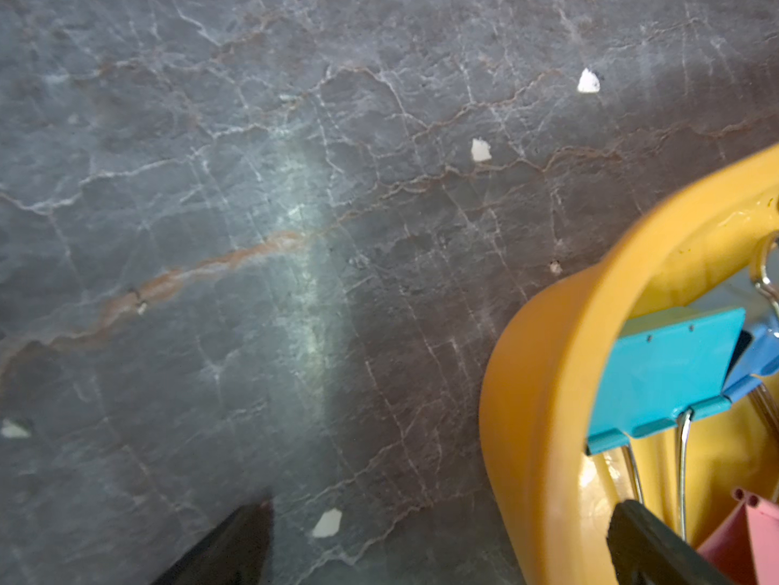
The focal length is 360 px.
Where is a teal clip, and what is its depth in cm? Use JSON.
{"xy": [669, 359], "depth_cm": 9.9}
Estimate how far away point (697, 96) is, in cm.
13.8
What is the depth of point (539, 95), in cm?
12.4
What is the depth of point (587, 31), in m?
0.129
